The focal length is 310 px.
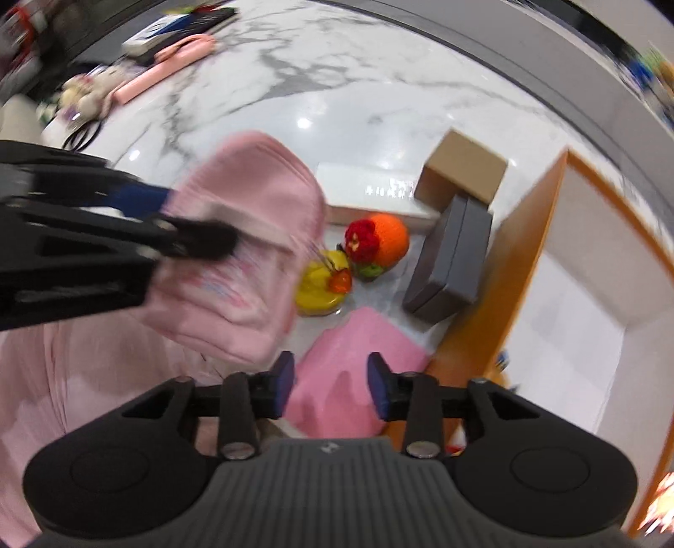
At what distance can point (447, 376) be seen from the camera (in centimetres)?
16.9

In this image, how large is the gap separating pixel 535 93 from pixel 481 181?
1.336 m

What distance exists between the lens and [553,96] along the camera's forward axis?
39.27 inches

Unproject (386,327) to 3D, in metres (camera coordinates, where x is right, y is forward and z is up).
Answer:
(0.038, 0.220, -0.031)

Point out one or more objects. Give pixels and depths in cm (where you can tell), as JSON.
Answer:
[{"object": "grey case", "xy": [452, 257], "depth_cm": 18.8}, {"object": "white flat box", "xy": [370, 189], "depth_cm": 25.4}, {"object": "yellow toy", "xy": [322, 282], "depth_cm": 23.2}, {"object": "orange knitted toy", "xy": [378, 244], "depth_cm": 22.4}, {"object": "pink cloth", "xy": [353, 380]}]

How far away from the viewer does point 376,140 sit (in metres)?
0.309

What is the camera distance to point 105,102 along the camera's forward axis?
12.34 inches

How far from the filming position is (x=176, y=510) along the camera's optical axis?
0.037m

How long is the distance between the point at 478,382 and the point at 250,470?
0.231ft

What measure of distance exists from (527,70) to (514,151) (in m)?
1.331

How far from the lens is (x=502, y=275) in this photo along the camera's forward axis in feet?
0.597

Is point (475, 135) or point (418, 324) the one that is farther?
point (475, 135)

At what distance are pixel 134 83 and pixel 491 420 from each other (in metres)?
0.528

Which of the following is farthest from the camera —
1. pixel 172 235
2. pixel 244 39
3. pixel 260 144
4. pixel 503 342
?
pixel 244 39

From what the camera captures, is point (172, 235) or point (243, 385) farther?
point (172, 235)

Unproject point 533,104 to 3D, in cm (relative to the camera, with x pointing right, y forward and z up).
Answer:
(31.4, 36.2, 28.1)

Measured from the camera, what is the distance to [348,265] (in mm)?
243

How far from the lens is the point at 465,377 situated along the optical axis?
0.143 metres
